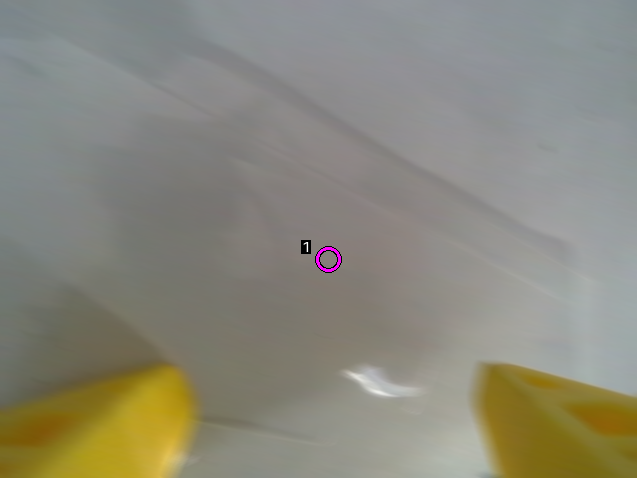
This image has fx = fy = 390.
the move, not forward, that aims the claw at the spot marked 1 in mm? 1 millimeter right, then 26 millimeters up.
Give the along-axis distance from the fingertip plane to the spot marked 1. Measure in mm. About 15 millimeters.
